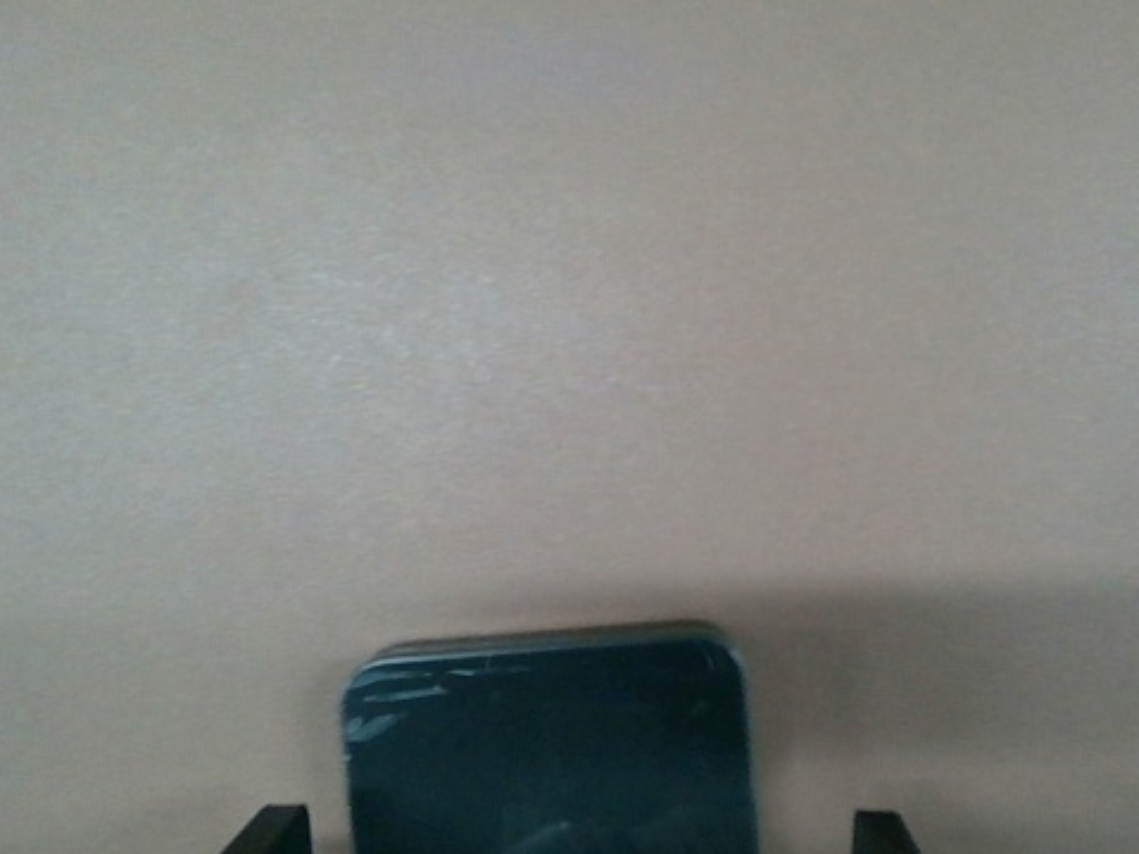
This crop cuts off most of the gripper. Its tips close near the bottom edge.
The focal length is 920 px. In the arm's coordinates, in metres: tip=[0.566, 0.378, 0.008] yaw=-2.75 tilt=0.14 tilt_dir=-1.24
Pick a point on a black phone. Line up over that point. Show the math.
Black phone: pixel (557, 755)
Where the gripper would land: (590, 830)
Offset right in the image ≈ -0.005 m
Offset up in the image ≈ 0.013 m
Image right, in the arm's axes = (cos(yaw), sin(yaw)) = (cos(-2.75), sin(-2.75)) = (-0.924, -0.382)
Image up, in the arm's axes = (-sin(yaw), cos(yaw)) = (0.382, -0.924)
Move = offset right × image right + offset up × image up = -0.005 × (-0.924, -0.382) + 0.013 × (0.382, -0.924) = (0.010, -0.010) m
Target = tip + move = (0.566, 0.378) + (0.010, -0.010) = (0.576, 0.368) m
Distance to move = √(0.010² + (-0.010)²) = 0.014 m
Lined up before moving (within 0.02 m)? 0.014 < 0.02, so yes
